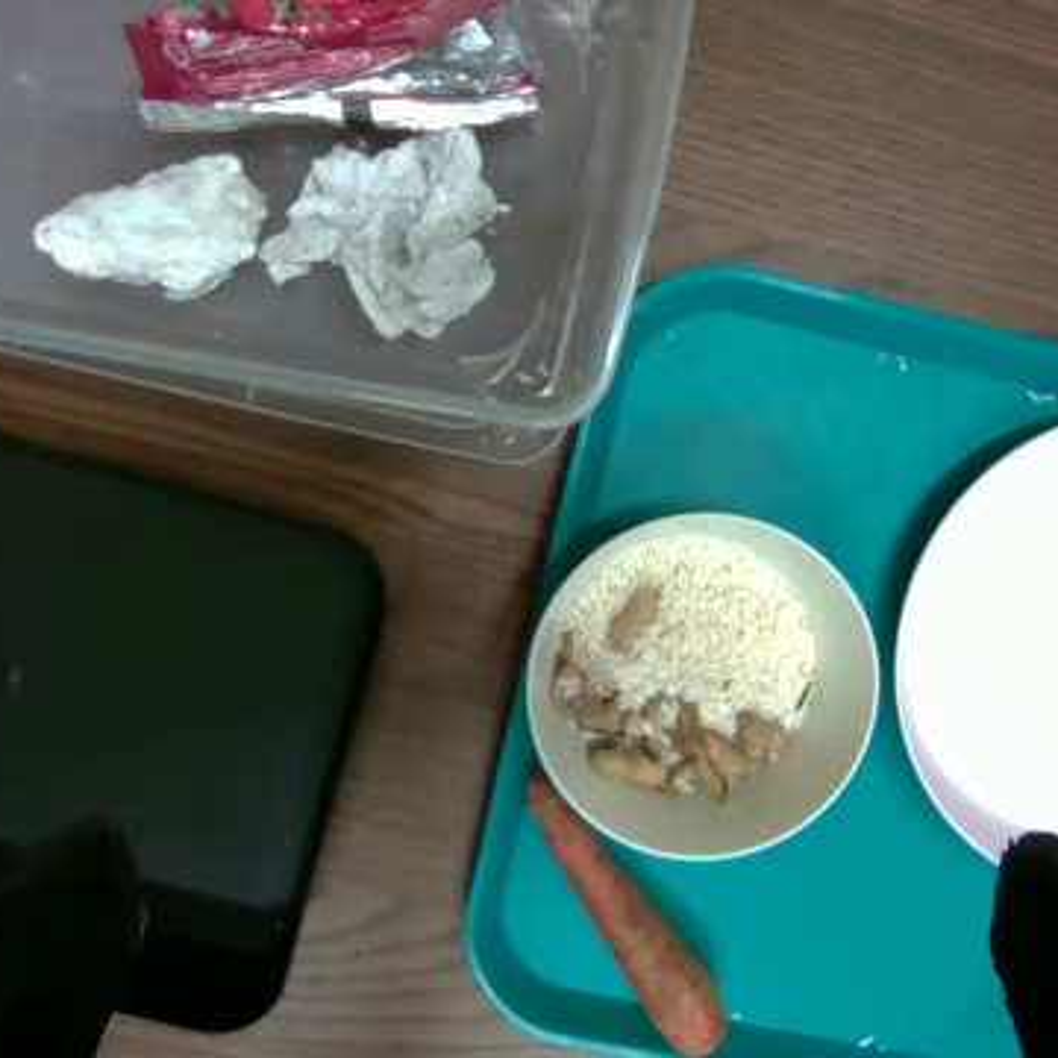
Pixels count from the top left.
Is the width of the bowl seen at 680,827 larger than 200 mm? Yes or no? no
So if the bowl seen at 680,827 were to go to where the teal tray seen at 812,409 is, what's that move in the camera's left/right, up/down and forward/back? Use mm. right by 53 mm, up by 151 mm, forward by 23 mm
